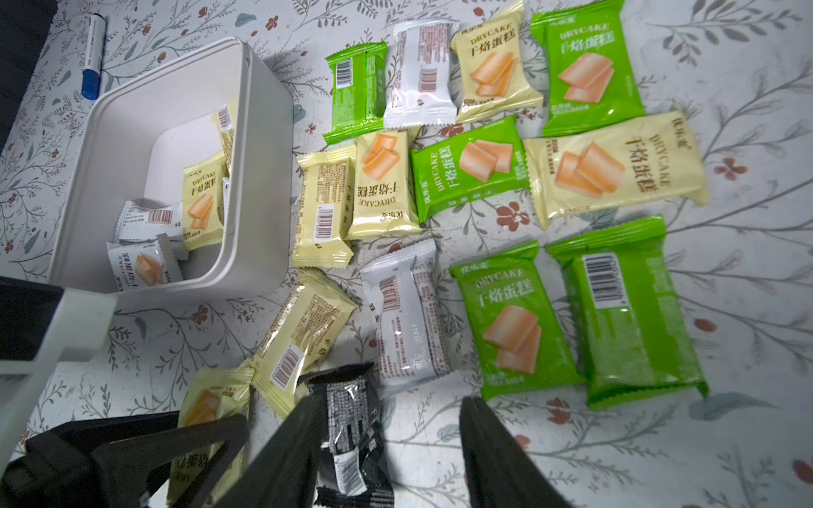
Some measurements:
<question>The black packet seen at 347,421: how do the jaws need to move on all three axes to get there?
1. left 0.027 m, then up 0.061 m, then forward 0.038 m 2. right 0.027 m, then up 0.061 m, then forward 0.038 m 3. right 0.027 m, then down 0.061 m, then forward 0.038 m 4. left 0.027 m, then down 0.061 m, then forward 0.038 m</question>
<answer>4.</answer>
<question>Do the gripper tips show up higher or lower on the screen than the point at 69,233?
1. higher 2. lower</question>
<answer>2.</answer>
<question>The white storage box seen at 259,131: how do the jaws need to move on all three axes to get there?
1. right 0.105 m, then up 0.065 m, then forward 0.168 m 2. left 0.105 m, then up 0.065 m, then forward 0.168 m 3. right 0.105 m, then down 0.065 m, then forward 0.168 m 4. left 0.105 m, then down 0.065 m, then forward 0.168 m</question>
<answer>2.</answer>
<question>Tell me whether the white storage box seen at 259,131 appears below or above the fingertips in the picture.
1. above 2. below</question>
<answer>1.</answer>
